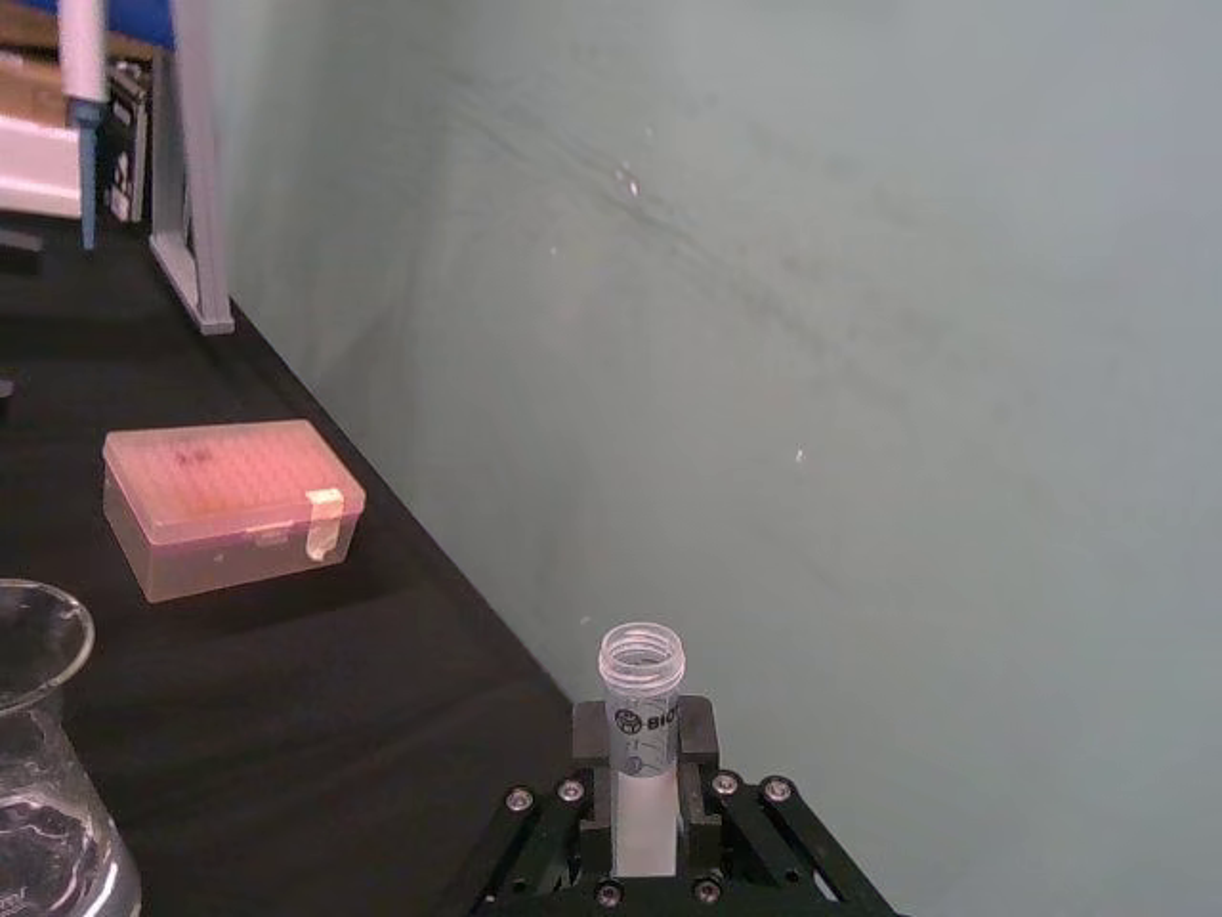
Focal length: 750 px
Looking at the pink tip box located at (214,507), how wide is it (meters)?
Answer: ~0.094 meters
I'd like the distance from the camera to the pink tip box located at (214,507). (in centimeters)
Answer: ~38.8 centimeters
